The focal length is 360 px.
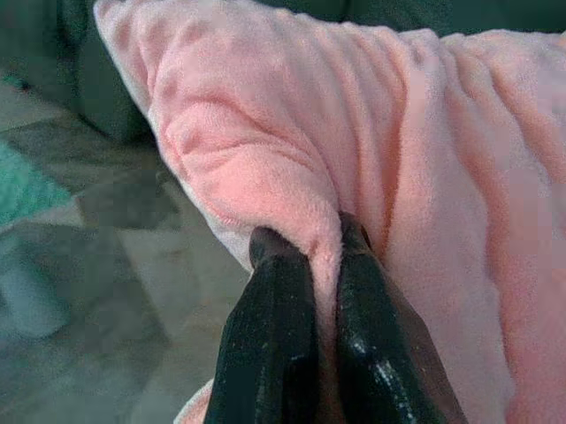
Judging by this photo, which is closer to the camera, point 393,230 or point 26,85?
point 393,230

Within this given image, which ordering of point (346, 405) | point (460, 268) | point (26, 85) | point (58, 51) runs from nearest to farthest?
point (346, 405), point (460, 268), point (58, 51), point (26, 85)

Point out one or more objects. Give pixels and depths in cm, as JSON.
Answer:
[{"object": "pillow", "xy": [354, 132], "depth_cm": 11.4}]

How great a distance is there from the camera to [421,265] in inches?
3.56

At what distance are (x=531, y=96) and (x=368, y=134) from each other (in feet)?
0.25

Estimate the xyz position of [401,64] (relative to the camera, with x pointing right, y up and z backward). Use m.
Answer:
(0.042, 0.055, -0.132)

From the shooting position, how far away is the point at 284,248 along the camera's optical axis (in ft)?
0.25

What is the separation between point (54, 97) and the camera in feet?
3.19

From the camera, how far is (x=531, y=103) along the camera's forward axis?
13.7 centimetres

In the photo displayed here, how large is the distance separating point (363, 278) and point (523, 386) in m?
0.06

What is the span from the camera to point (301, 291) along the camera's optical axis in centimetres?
6.5

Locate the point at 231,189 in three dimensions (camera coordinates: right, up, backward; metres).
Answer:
(-0.015, 0.006, -0.094)

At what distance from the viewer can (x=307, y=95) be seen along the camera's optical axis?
113 millimetres

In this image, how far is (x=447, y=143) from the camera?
0.11 m

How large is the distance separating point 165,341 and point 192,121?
2.528 ft

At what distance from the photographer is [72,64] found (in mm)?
866

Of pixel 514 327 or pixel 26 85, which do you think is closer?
pixel 514 327

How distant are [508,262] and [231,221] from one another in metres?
0.08
